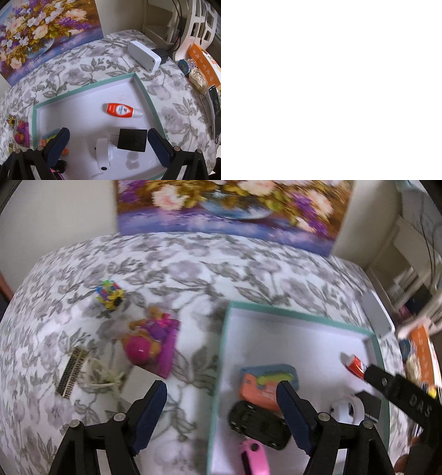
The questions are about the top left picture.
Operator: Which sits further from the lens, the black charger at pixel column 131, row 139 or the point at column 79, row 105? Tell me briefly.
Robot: The more distant is the point at column 79, row 105.
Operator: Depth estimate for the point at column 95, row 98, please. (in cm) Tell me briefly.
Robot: About 21.7 centimetres from the camera.
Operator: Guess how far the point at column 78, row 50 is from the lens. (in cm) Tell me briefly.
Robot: 33.6 centimetres, roughly.
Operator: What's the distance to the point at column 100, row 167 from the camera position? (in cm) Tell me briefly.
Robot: The point at column 100, row 167 sits about 10.8 centimetres away.
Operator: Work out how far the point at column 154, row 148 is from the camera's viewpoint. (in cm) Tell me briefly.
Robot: Depth: 7.8 centimetres.
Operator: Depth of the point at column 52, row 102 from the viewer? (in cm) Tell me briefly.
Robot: Depth: 20.7 centimetres.
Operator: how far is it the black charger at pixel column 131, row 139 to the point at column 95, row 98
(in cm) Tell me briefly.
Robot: About 12.2 centimetres.
